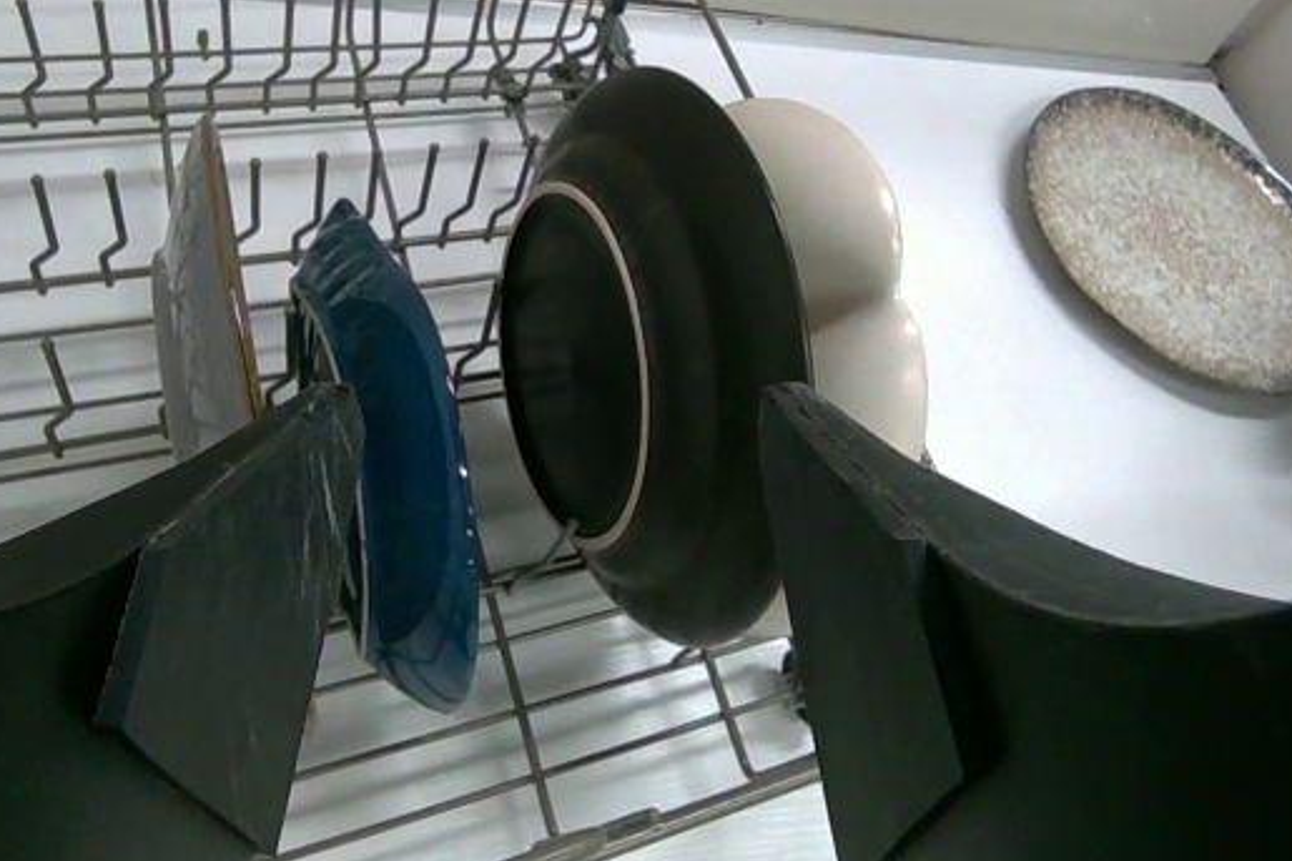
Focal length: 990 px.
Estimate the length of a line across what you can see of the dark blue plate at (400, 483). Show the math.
Real span ~ 20.8 cm
Edge pixels: (331, 207), (449, 708)
Apparent span = sqrt((449 - 331)**2 + (708 - 207)**2) = 515 px
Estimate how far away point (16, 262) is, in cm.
45.8
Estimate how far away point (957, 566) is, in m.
0.075
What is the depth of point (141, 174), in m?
0.503
